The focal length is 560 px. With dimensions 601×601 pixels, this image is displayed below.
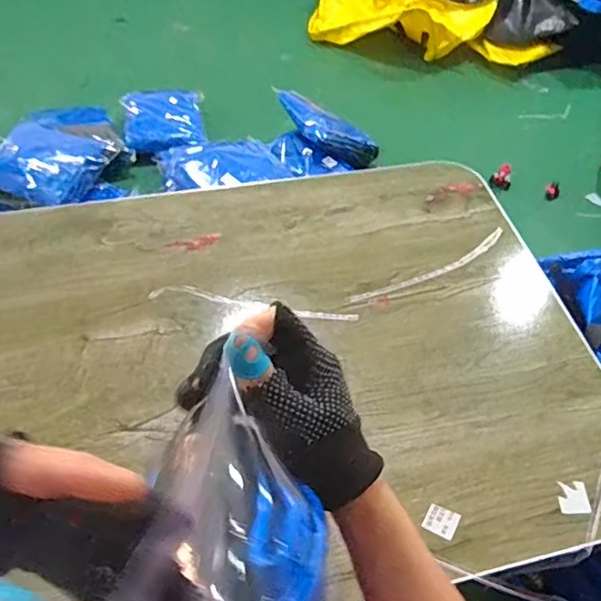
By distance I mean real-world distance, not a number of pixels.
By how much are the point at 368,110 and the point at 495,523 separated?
62.82 inches

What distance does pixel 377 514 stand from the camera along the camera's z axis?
314 millimetres

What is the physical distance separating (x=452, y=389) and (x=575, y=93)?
65.13 inches

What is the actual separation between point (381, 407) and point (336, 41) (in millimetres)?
1841

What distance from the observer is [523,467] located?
522 mm

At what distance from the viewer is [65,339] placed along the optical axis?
65.2cm

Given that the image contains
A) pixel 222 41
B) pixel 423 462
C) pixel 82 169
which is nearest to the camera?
pixel 423 462

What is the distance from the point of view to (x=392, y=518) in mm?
315

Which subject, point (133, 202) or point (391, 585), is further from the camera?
point (133, 202)

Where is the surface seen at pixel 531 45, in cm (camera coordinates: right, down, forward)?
(81.8, -86.7, 205.3)

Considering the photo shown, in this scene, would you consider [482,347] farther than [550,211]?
No

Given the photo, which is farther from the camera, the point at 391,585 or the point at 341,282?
the point at 341,282

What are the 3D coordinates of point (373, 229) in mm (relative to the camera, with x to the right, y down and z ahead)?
(103, -88, 772)

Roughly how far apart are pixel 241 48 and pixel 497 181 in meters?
0.983

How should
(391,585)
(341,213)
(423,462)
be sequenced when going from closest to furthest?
(391,585) → (423,462) → (341,213)

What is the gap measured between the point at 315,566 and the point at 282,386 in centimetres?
10.1

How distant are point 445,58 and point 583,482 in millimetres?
1858

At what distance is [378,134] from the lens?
1769mm

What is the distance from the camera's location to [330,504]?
1.024 ft

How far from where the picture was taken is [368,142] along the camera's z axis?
5.121ft

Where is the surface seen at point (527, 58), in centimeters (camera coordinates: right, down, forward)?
(78.9, -80.6, 200.5)

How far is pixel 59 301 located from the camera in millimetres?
687

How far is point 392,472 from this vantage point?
52.6cm
